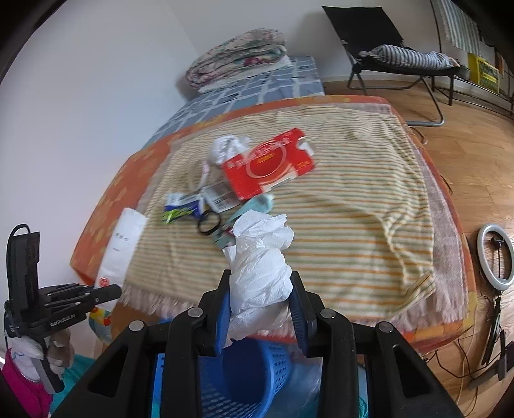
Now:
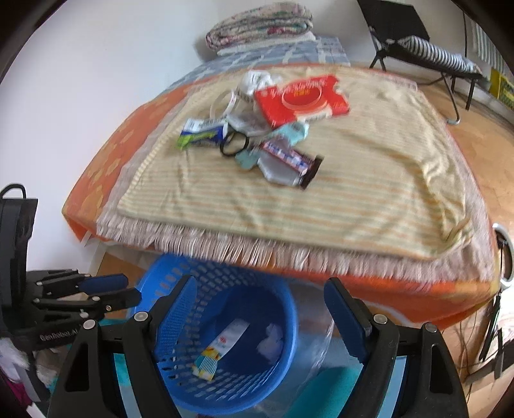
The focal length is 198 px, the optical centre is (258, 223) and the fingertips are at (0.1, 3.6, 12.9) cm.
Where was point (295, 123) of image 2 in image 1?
[260, 196]
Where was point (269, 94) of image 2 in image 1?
[235, 166]
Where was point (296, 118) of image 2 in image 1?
[261, 189]
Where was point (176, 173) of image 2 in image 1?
[166, 248]
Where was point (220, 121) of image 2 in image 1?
[197, 195]
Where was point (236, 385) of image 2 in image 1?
[240, 413]
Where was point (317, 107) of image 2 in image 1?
[281, 172]
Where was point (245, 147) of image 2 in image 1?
[218, 225]
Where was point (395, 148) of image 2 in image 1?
[358, 207]
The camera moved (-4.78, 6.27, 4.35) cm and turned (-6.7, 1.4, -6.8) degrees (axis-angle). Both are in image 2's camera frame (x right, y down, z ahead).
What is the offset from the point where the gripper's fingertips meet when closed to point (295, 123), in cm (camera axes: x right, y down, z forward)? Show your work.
Match in image 1: (260, 196)
Lens distortion: too large to triangulate
Depth by eye ≈ 24.4 cm
Right of the camera ≈ 5.1 cm
Down from the camera ≈ -13.7 cm
Offset = (right, down, depth) - fingertips = (5.1, -13.7, 24.4) - (0.1, 3.6, 12.9) = (5.0, -17.3, 11.5) cm
Between the fingers? no
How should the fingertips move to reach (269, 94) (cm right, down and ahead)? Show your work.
Match in image 1: (235, 166)
Lens distortion: too large to triangulate
Depth by eye ≈ 25.6 cm
Right of the camera ≈ 1.7 cm
Down from the camera ≈ -19.7 cm
Offset = (right, down, depth) - fingertips = (1.7, -19.7, 25.6) - (0.1, 3.6, 12.9) = (1.6, -23.3, 12.7) cm
Between the fingers? no
